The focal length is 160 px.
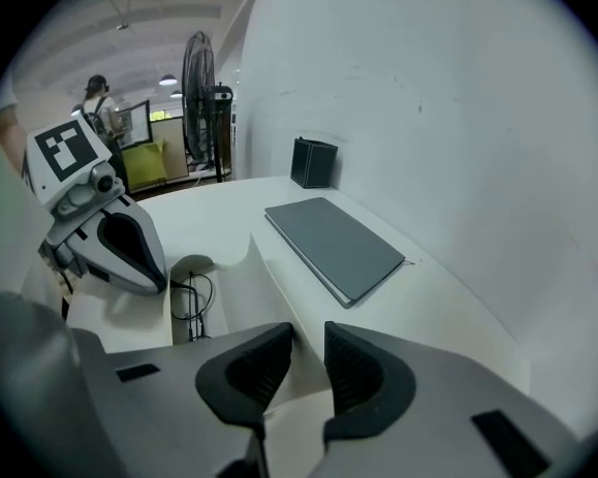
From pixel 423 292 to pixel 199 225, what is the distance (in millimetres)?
395

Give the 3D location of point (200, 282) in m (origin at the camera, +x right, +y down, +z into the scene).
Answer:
(-0.121, 0.052, 0.172)

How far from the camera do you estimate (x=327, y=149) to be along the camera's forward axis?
38.6cm

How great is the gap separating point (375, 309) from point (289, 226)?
17.9cm

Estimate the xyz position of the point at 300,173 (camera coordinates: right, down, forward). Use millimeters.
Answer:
(2, -189, 437)

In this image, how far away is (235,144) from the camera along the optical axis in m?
1.43

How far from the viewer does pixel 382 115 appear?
0.28m

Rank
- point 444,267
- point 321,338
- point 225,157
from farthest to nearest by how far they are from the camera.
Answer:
point 225,157, point 444,267, point 321,338

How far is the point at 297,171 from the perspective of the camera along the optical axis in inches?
17.43

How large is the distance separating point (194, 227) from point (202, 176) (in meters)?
2.81

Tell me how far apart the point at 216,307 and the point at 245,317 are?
35mm

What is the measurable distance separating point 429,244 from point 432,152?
190mm

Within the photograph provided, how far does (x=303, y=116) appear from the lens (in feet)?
1.67

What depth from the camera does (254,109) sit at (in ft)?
2.85

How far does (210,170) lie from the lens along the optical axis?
2552 millimetres

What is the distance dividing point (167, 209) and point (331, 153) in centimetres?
42.7

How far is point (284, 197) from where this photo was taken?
38.1 cm

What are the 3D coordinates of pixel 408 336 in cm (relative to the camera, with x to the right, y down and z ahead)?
(13.1, 11.6, 14.4)

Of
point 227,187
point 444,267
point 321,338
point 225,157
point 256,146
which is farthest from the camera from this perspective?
point 225,157

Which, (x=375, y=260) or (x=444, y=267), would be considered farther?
(x=444, y=267)

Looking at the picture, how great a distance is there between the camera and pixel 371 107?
11.78 inches

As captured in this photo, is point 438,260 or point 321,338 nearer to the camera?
point 321,338

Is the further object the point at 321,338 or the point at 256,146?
the point at 256,146
